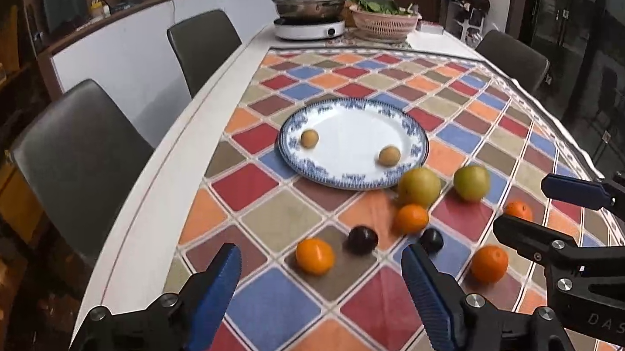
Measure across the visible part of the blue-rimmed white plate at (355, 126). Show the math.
Actual span ≈ 21.7 cm
Opposite edges: (277, 137), (428, 150)
Span in pixels = sqrt((428 - 277)^2 + (150 - 137)^2) = 152 px
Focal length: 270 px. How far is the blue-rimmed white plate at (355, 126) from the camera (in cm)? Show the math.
Distance = focal length * actual span / span in pixels = 270 * 21.7 / 152 = 38.5 cm
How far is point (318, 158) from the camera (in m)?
0.36
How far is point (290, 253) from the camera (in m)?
0.26
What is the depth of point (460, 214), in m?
0.29
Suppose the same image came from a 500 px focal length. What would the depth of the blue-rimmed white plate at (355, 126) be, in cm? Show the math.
Distance = focal length * actual span / span in pixels = 500 * 21.7 / 152 = 71.4 cm
